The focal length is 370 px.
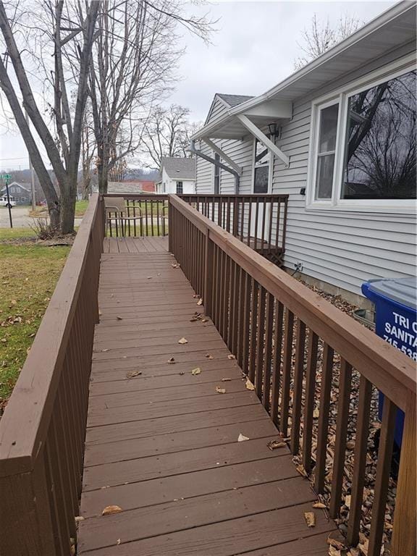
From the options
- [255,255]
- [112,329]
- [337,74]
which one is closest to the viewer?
[255,255]

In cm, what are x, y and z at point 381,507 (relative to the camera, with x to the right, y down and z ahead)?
(63, 83, 135)

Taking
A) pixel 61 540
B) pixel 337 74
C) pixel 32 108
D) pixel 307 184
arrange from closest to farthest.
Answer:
pixel 61 540, pixel 337 74, pixel 307 184, pixel 32 108

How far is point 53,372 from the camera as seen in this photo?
1168 mm

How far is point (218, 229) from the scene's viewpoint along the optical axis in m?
3.28

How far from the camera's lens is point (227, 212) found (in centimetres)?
671

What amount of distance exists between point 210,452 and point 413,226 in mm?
3579

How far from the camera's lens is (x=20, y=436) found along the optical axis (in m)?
0.89

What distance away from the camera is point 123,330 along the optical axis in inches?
141

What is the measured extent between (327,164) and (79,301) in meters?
4.85

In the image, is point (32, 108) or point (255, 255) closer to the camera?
point (255, 255)

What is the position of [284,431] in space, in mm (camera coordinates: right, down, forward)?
(453, 908, 2219)

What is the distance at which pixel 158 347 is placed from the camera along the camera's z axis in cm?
327

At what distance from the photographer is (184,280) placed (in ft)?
16.5

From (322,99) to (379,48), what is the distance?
4.58 feet

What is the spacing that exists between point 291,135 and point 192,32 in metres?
5.79

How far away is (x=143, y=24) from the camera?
13.1 m

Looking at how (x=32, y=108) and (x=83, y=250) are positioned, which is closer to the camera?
(x=83, y=250)

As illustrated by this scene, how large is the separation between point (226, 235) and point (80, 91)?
8981 mm

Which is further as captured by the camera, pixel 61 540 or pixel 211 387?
pixel 211 387

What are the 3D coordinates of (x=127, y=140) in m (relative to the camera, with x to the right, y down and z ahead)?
(-4.73, -8.05, 21.95)

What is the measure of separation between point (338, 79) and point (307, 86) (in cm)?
58

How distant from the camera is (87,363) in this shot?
2.54 meters
